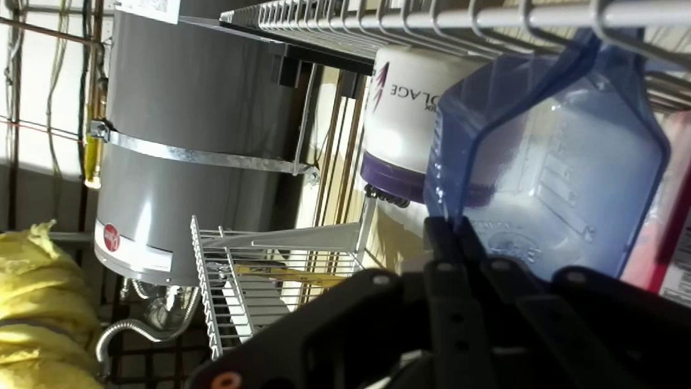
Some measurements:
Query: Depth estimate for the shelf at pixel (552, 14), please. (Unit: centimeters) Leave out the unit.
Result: 12.2
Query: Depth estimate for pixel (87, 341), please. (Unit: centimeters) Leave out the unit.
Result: 150.5
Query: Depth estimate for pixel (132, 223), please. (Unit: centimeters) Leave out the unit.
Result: 120.9
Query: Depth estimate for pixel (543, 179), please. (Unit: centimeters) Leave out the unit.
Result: 17.2
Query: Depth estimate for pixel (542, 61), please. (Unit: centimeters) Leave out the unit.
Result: 14.8
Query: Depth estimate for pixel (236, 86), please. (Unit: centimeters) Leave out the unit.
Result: 116.9
